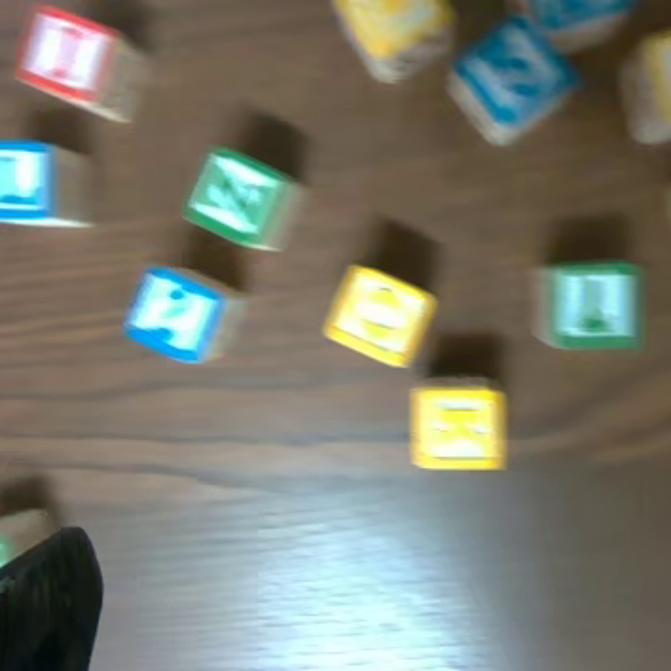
Question: If a robot misplaced the green-lettered cube @ (247, 196) onto the yellow-topped cube @ (381, 313)'s location, which direction in the image fixes it, right or left?
Answer: Left

Question: Does moving the yellow cube @ (457, 410) to the image centre require decreasing its x-coordinate?
Answer: Yes

Question: If your eyes travel down the frame, which of the yellow cube @ (457, 410) or the green-lettered cube @ (247, 196) is the final one they meet?
Answer: The yellow cube

Question: In a horizontally flipped copy of this photo, is the yellow cube @ (457, 410) to the right or left of the green-lettered cube @ (247, 196)?
Answer: Left

